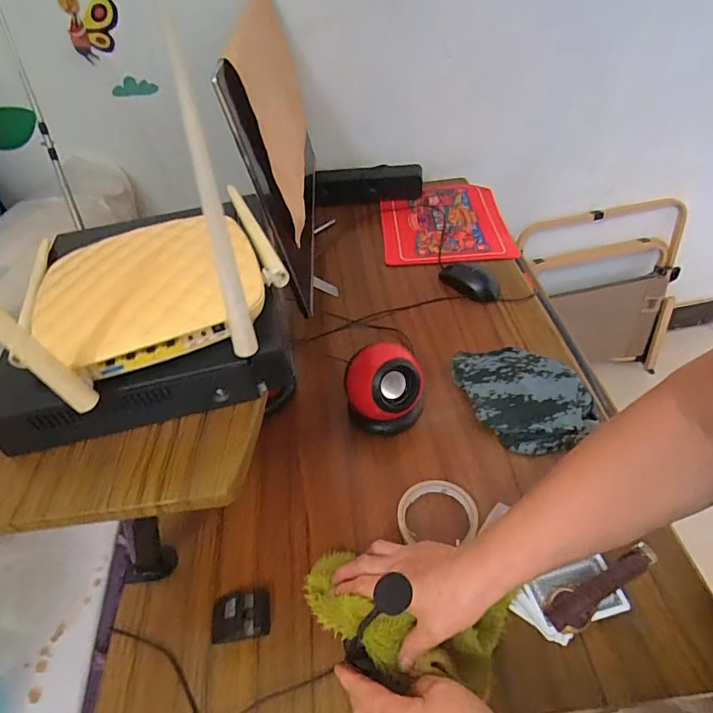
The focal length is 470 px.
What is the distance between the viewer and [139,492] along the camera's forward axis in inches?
12.34

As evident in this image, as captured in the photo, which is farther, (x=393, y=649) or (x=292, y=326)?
(x=292, y=326)

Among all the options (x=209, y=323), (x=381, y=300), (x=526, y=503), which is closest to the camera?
(x=209, y=323)

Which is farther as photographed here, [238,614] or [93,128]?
[93,128]

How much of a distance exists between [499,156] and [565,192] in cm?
24.8

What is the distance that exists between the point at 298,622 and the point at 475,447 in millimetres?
288

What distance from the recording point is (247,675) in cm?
43.8

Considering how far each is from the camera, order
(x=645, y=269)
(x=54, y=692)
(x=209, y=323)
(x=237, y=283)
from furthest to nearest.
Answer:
(x=645, y=269) > (x=54, y=692) > (x=209, y=323) > (x=237, y=283)

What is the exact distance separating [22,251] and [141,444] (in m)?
0.594

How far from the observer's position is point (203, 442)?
0.344 metres

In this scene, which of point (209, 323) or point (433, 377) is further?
point (433, 377)

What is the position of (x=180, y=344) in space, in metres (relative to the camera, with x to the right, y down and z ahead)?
(-0.127, -0.009, 0.335)

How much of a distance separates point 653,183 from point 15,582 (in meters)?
1.606

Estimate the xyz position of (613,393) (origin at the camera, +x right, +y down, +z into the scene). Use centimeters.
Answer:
(86.4, 12.5, 156.3)

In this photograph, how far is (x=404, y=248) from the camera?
0.889 meters

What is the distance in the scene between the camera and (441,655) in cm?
38.7

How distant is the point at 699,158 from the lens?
1.254 m

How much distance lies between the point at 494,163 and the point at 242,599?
42.17 inches

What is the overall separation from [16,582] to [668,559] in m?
0.736

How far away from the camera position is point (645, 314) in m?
1.411

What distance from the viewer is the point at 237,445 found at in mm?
340

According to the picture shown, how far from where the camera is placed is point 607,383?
1.555 metres

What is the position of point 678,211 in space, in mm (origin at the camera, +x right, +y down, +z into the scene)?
(874, -394, 1262)
